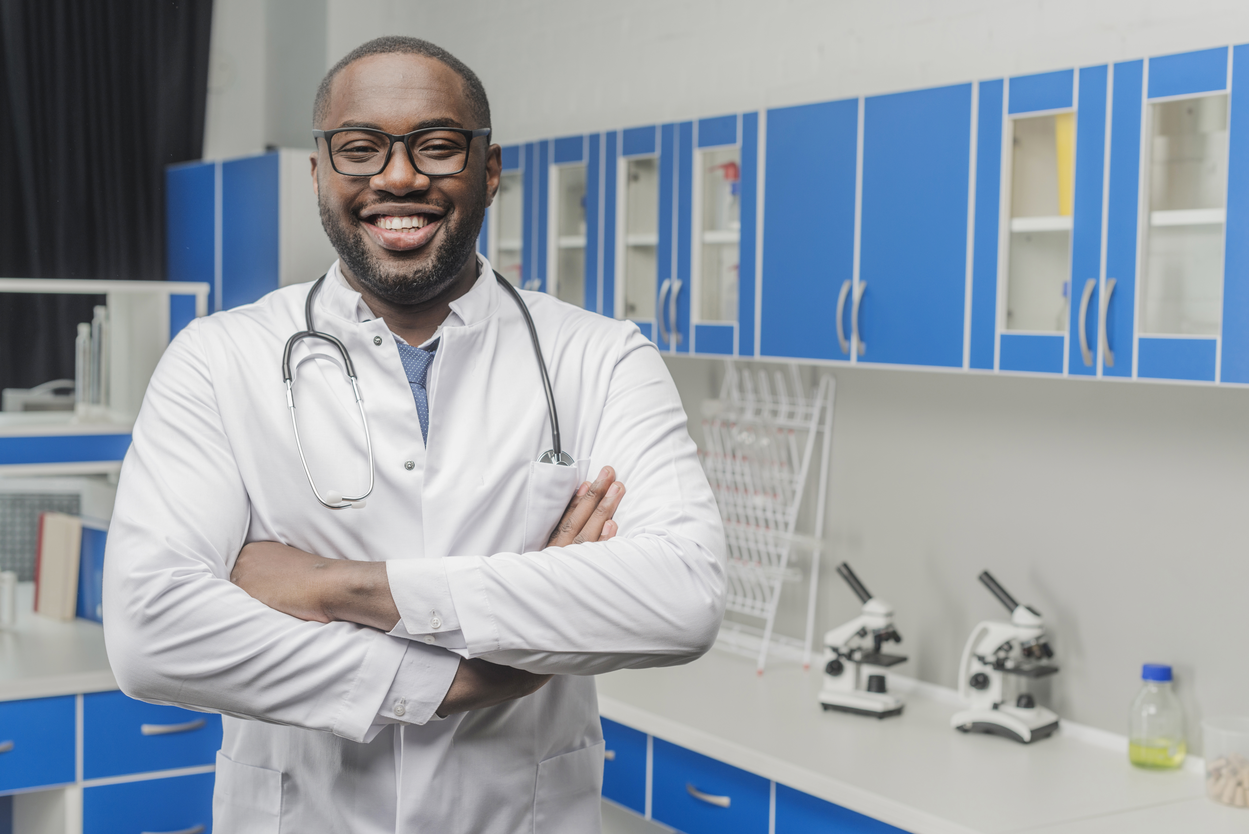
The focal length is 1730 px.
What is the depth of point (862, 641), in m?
3.458
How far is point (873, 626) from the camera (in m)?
3.458
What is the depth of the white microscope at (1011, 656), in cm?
336.5
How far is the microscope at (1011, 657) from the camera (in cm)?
336.5
